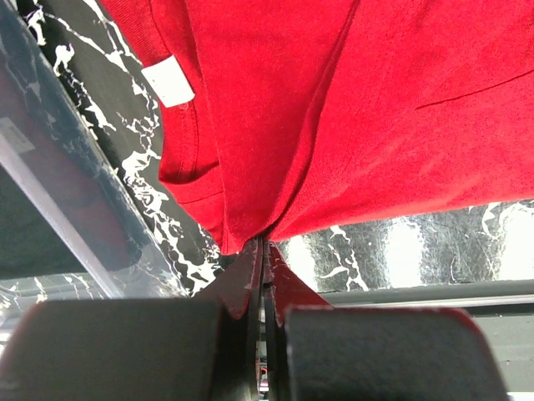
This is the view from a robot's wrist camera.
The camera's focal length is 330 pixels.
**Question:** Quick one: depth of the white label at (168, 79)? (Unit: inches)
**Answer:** Looks like 7.3 inches.

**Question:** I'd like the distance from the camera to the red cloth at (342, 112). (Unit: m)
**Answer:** 0.173 metres.

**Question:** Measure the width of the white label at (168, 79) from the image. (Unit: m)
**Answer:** It's about 0.021 metres across.

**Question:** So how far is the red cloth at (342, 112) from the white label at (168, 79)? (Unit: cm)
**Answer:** 10.1 centimetres or so.

